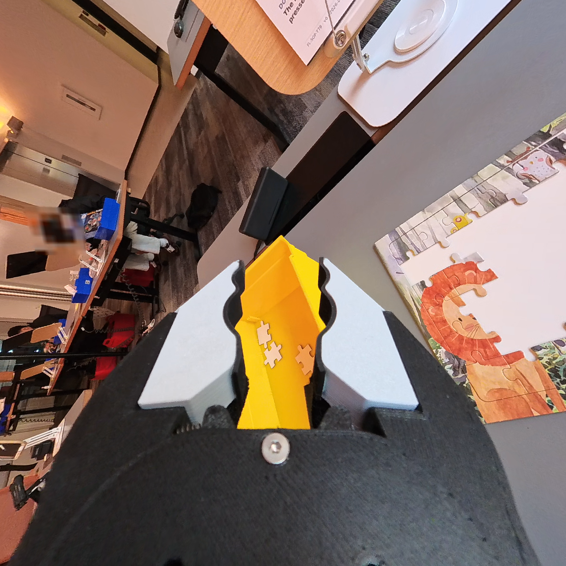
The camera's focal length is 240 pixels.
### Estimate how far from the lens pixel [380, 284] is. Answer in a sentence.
Pixel [380, 284] lies at roughly 30.3 centimeters from the camera.

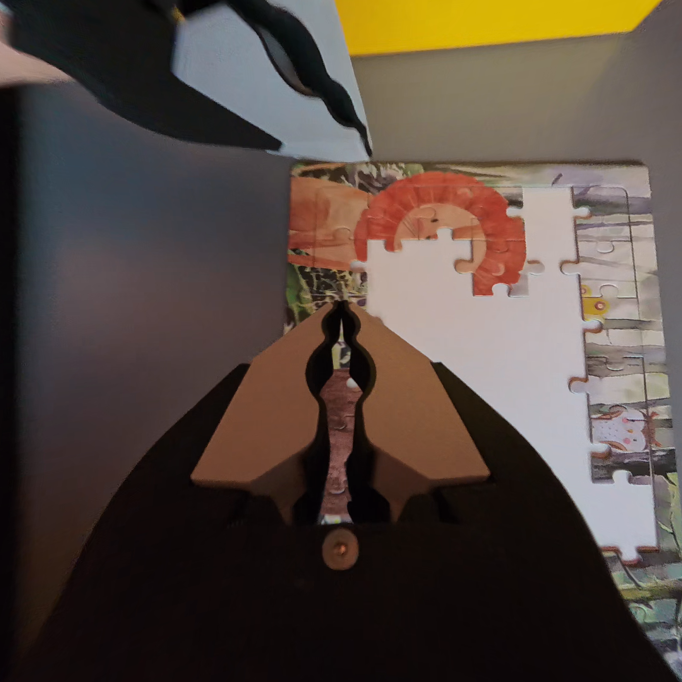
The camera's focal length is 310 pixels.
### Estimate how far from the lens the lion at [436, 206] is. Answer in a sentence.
The lion at [436, 206] lies at roughly 18.7 centimeters from the camera.

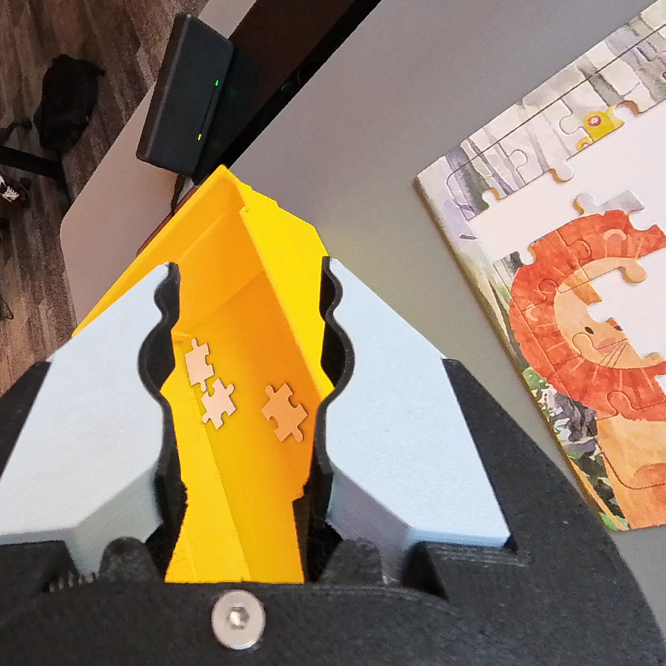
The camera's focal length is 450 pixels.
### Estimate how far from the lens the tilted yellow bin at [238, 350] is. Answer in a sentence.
The tilted yellow bin at [238, 350] lies at roughly 38.1 centimeters from the camera.

